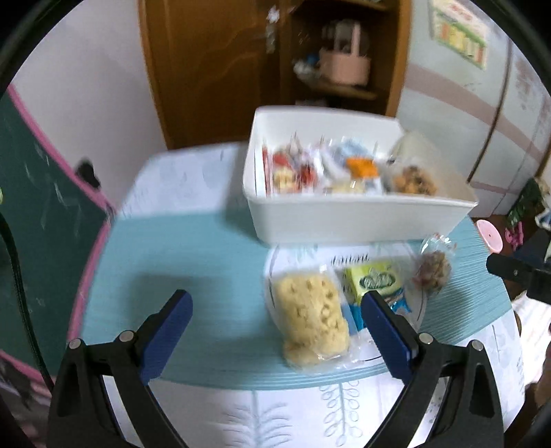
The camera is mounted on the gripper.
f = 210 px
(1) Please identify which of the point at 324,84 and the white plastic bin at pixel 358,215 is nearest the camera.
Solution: The white plastic bin at pixel 358,215.
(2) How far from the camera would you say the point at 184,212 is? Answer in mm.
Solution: 293 mm.
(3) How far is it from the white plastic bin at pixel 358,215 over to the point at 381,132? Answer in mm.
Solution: 266 mm.
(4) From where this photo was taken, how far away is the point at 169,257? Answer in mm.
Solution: 243 mm.
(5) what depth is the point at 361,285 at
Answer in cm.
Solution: 20 cm.
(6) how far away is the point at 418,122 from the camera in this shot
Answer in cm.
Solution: 66 cm.
